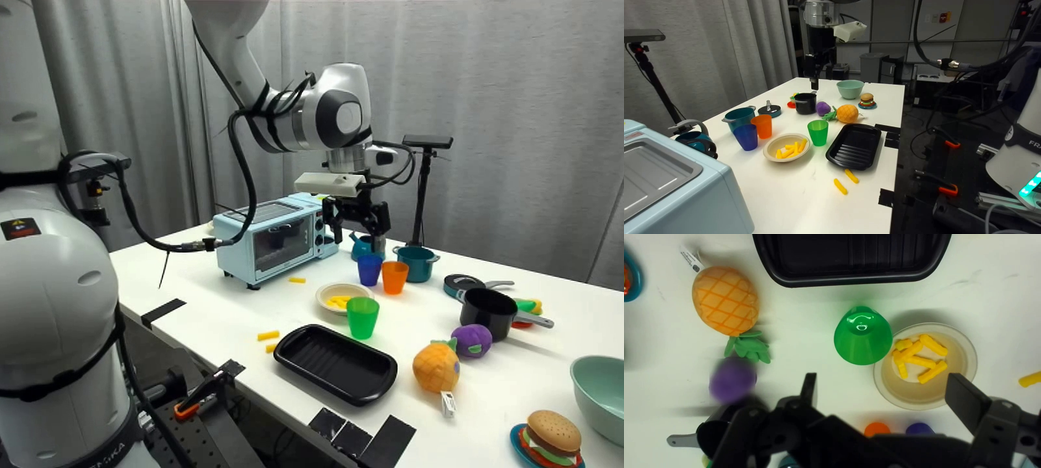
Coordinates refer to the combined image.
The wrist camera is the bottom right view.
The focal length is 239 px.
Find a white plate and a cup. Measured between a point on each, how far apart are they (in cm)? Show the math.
White plate: pixel (923, 403), depth: about 41.8 cm
Cup: pixel (863, 340), depth: about 33.4 cm
Difference in the image plane: about 15.8 cm
Depth difference = 41.8 - 33.4 = 8.4 cm
Straight-line distance = sqrt(difference in the image plane^2 + depth difference^2) = sqrt(15.8^2 + 8.4^2) = 17.9 cm
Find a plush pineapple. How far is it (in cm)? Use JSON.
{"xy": [726, 301], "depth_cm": 31.7}
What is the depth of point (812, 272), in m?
0.355
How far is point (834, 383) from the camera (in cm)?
44.5
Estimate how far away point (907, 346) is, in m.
0.381
